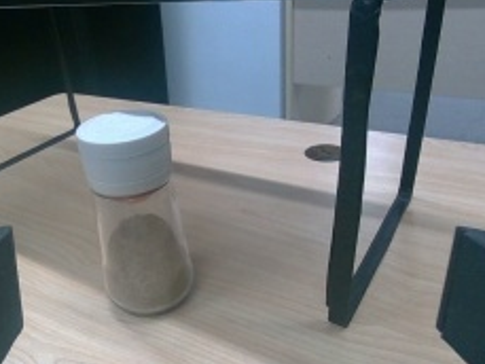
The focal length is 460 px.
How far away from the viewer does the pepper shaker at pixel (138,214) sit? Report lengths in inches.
Roughly 13.5 in from the viewpoint.
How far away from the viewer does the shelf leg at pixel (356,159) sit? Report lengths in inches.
Roughly 10.7 in from the viewpoint.
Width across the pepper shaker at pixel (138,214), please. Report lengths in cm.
My estimate is 6.2 cm.
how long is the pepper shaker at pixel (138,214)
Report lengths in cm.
I'd guess 16.7 cm.
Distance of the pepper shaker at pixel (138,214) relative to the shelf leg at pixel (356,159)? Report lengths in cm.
Close to 15.7 cm.
